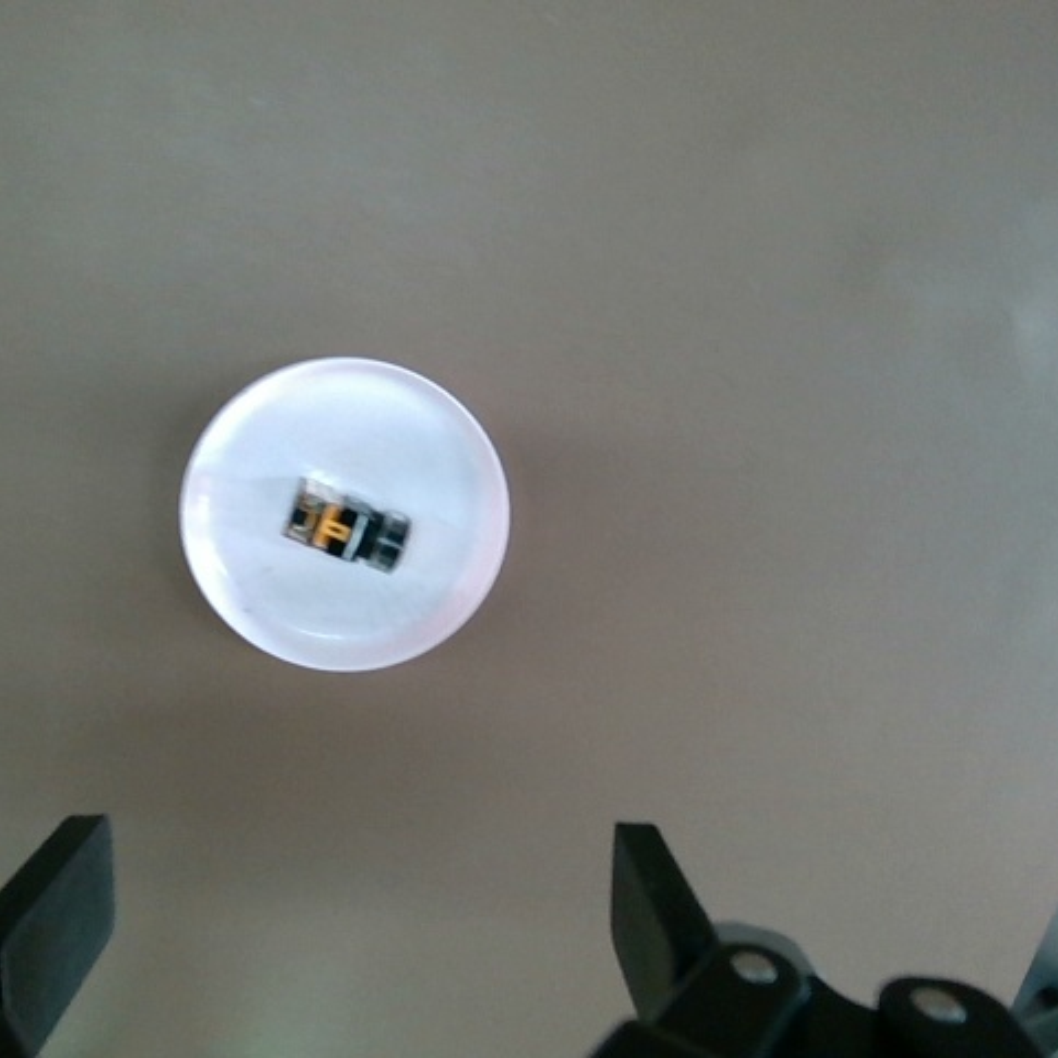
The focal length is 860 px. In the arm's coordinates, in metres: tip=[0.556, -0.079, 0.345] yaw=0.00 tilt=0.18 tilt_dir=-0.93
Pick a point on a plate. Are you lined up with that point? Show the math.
Plate: at (344, 494)
Where the gripper would land: (336, 485)
Error right in the picture ≈ 0.005 m
Error up in the picture ≈ -0.005 m
Picture right, in the arm's axes = (cos(yaw), sin(yaw)) = (cos(0.00), sin(0.00)) = (1.000, 0.000)
Picture up, in the arm's axes = (-sin(yaw), cos(yaw)) = (0.000, 1.000)
Move = error right × picture right + error up × picture up = 0.005 × (1.000, 0.000) + (-0.005) × (0.000, 1.000) = (0.005, -0.005) m
Goal = tip + move = (0.556, -0.079) + (0.005, -0.005) = (0.561, -0.084) m
Distance to move = √(0.005² + (-0.005)²) = 0.007 m
Lined up (within 0.02 m)? 0.007 < 0.02, so yes
